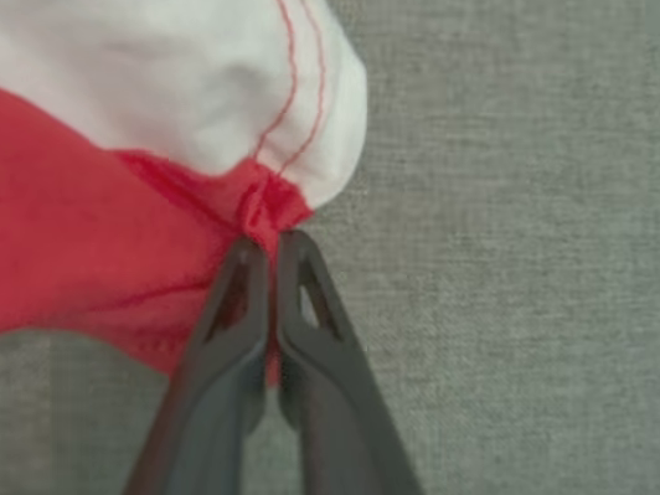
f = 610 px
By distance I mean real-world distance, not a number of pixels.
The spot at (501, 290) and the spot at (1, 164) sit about 0.091 m from each other.
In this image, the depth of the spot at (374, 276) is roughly 0.112 m.
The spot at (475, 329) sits 0.119 m from the camera.
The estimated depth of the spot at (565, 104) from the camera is 0.128 m.
